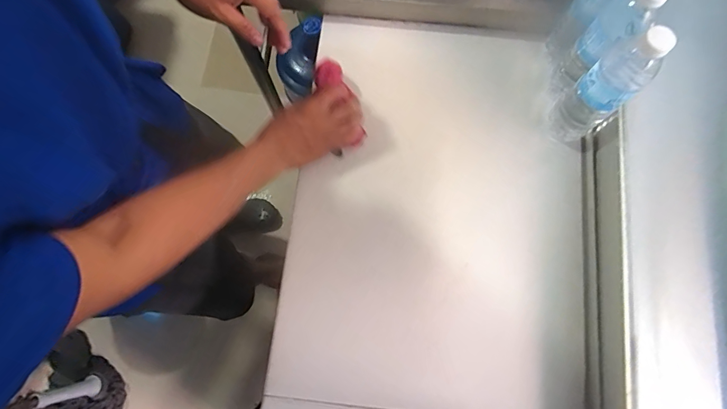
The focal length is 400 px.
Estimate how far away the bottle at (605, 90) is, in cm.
52.0
